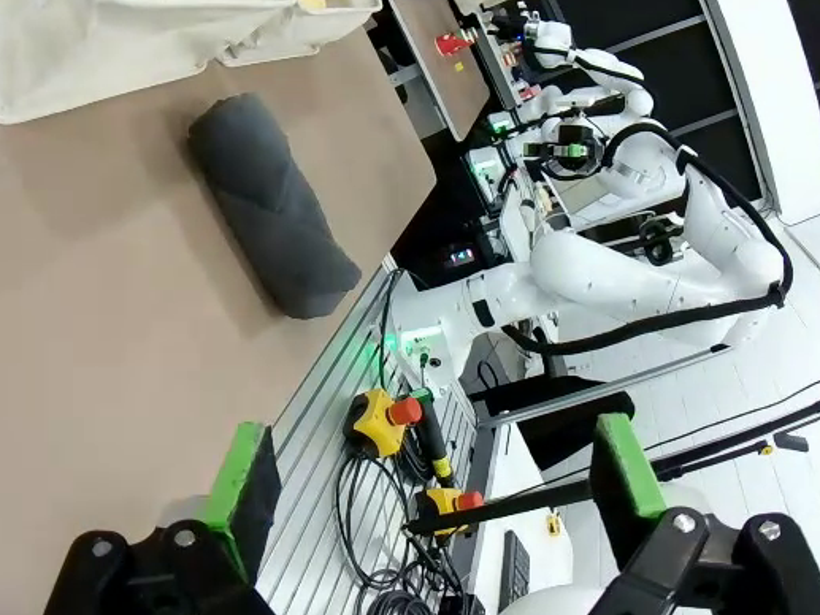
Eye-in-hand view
(1) How wide must the gripper open to fit around the grey towel at pixel (273,202)? I need it in millimetres.
Solution: 81 mm
(2) What distance is the grey towel at pixel (273,202) from the camera at? I need it in millimetres.
Solution: 478 mm
(3) Whats the length of the grey towel at pixel (273,202)
I need it in millimetres.
Solution: 211 mm
